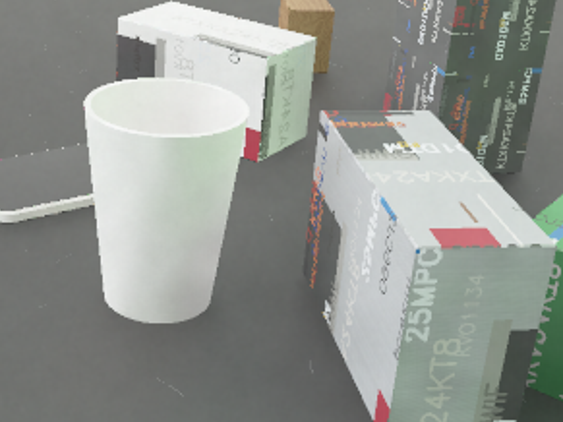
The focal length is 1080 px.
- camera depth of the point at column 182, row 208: 51.3 cm
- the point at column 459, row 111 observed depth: 72.7 cm
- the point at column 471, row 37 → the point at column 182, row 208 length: 27.7 cm
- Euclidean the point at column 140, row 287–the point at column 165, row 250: 2.7 cm
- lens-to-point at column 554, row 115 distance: 87.9 cm
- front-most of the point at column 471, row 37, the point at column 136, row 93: the point at column 136, row 93
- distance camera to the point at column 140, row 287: 53.7 cm
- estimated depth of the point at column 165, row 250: 52.4 cm
